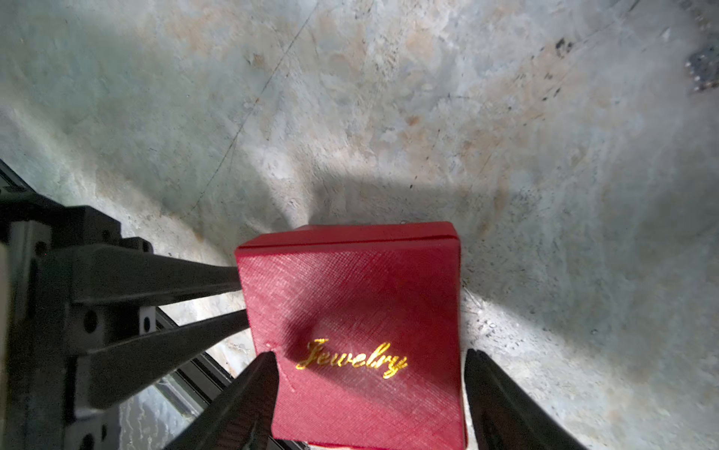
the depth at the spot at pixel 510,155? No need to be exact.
About 103 millimetres.

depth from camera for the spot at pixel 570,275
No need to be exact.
About 104 millimetres.

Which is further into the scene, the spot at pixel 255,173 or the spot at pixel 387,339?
The spot at pixel 255,173.

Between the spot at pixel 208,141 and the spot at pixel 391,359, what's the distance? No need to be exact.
About 163 millimetres.

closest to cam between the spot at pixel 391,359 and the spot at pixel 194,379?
The spot at pixel 391,359.

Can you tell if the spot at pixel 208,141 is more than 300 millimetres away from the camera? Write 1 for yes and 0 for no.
0

